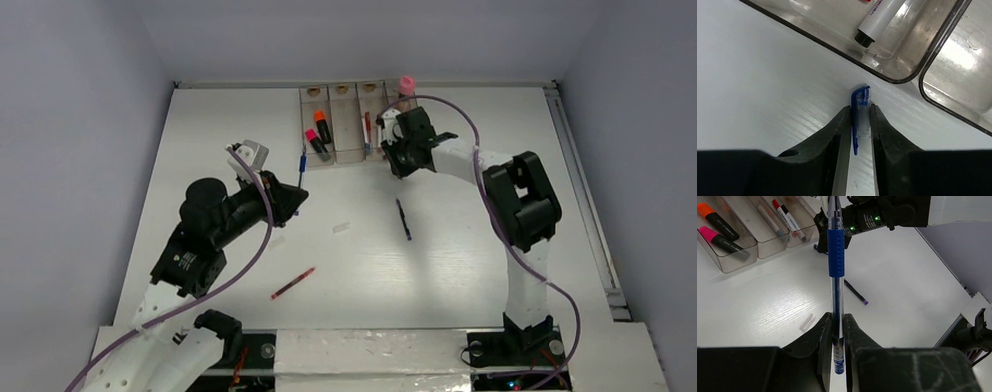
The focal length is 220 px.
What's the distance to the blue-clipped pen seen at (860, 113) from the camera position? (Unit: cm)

~14.9 centimetres.

